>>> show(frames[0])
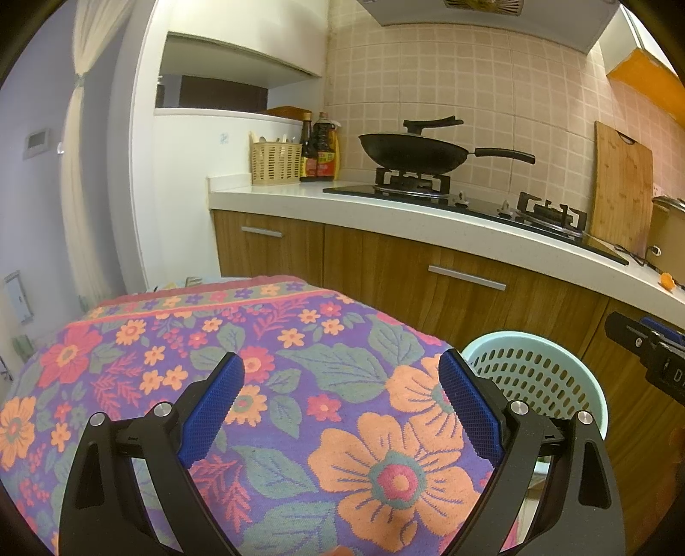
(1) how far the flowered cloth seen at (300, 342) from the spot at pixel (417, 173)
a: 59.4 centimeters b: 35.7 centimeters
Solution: a
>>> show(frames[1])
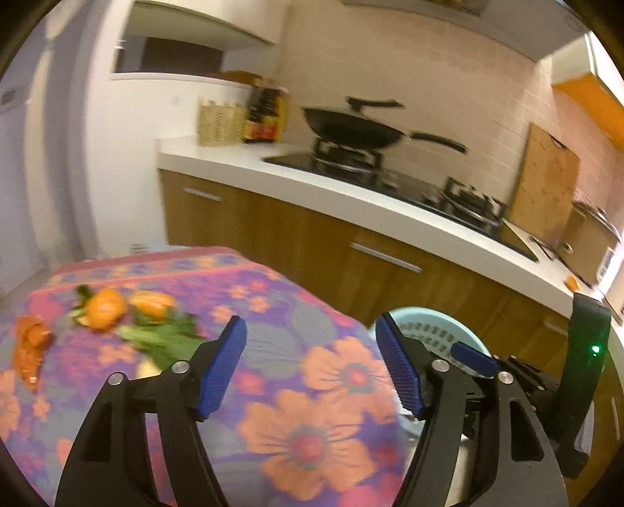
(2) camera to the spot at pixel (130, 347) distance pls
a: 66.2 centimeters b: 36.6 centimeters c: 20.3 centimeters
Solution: c
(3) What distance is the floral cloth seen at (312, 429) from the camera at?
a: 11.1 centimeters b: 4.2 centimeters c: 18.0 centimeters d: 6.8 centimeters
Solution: c
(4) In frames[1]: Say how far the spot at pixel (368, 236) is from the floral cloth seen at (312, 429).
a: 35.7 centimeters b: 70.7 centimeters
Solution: a
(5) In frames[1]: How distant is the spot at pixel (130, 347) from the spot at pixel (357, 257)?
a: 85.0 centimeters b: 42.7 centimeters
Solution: b
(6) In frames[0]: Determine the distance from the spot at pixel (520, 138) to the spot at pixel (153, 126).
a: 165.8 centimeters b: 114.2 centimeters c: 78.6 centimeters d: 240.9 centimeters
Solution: b
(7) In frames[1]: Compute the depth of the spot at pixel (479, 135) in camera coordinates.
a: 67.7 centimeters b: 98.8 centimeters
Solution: a
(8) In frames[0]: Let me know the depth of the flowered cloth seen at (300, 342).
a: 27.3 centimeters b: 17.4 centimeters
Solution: a
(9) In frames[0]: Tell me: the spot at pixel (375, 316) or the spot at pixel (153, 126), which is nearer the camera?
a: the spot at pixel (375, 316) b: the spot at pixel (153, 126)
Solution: a
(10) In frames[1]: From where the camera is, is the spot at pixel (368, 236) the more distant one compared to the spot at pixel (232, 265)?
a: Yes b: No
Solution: a
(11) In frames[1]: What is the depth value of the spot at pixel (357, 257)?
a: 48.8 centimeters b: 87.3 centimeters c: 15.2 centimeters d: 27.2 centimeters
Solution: a
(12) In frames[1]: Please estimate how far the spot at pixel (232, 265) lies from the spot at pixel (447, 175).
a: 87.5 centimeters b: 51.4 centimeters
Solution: a
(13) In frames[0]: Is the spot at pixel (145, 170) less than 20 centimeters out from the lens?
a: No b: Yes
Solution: a
